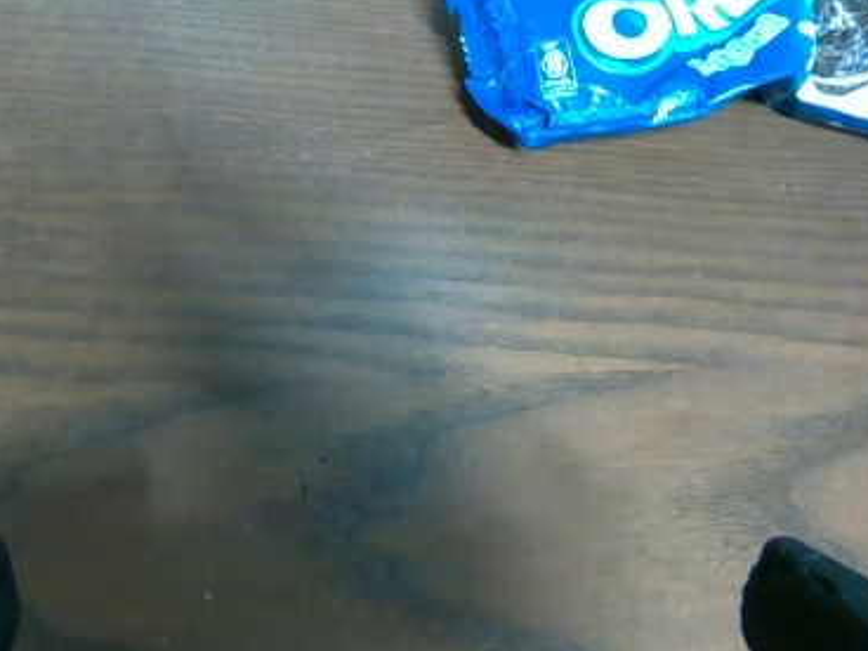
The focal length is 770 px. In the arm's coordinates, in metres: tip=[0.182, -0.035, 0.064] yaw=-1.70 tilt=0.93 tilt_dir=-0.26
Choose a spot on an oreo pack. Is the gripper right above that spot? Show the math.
Oreo pack: pixel (619, 55)
Going straight down, the gripper lands at: (308, 625)
Offset right in the image ≈ 0.078 m
Offset up in the image ≈ 0.149 m
Image right, in the arm's axes = (cos(yaw), sin(yaw)) = (cos(-1.70), sin(-1.70)) = (-0.129, -0.992)
Image up, in the arm's axes = (-sin(yaw), cos(yaw)) = (0.992, -0.129)
Move = offset right * image right + offset up * image up = 0.078 * (-0.129, -0.992) + 0.149 * (0.992, -0.129) = (0.138, -0.097) m
New position = tip + move = (0.182, -0.035) + (0.138, -0.097) = (0.320, -0.132) m
Distance to move = sqrt(0.138^2 + (-0.097)^2) = 0.169 m
Lined up (within 0.02 m)? 0.169 >= 0.02, so no
